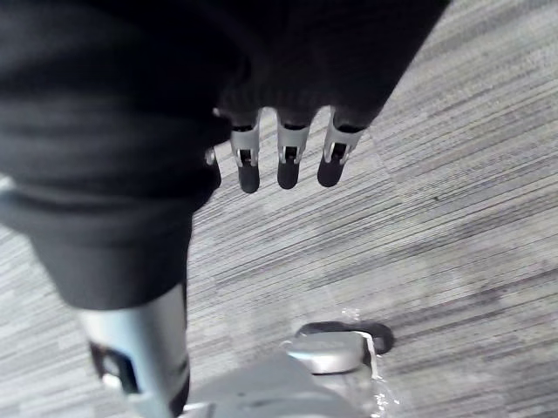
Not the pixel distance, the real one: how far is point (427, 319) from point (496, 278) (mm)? approx 138 millimetres
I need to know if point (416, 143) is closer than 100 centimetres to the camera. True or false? true
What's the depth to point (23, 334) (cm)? About 85.1 centimetres.
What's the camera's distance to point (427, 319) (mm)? Roughly 485 millimetres from the viewpoint.
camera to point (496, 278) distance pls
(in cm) The camera is 46.0 centimetres from point (496, 278).
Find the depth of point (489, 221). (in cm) I'd estimate 47.5 centimetres.
